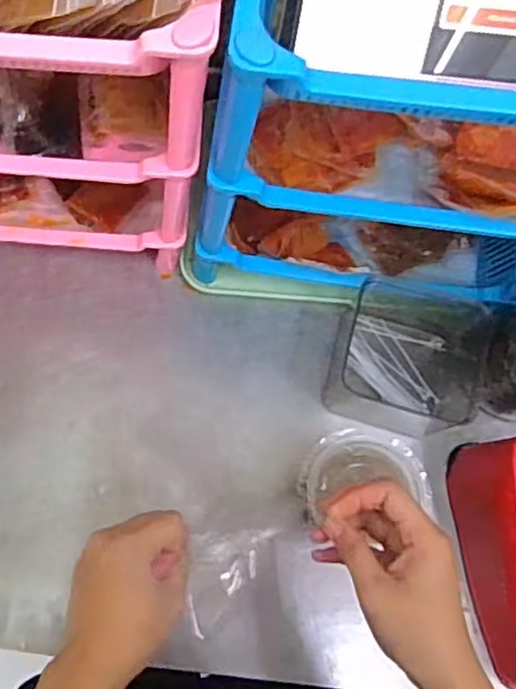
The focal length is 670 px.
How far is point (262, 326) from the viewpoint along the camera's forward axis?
684 millimetres

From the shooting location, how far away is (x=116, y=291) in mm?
666

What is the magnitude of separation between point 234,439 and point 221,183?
26.9 cm

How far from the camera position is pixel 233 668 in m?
0.577

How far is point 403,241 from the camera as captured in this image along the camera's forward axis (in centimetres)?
69.6

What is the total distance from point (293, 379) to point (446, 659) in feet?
1.066

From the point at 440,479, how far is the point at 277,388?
17.0 cm

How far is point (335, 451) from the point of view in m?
0.562

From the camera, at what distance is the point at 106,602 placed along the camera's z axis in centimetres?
37.4

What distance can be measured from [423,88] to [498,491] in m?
0.344

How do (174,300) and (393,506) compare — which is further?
(174,300)

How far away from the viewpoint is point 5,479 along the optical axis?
0.587 m

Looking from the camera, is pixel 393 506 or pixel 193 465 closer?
pixel 393 506

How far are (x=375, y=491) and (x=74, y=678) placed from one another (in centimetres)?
20.7

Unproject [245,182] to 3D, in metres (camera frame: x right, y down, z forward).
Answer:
(-0.013, -0.118, 0.493)

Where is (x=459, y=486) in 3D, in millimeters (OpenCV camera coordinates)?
(174, 129, 657)

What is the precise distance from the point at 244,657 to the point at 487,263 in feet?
1.430

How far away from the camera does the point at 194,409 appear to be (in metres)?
0.659

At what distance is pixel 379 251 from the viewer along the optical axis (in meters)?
0.694

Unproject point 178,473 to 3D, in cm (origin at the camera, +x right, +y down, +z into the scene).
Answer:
(-8.0, 12.3, 63.2)
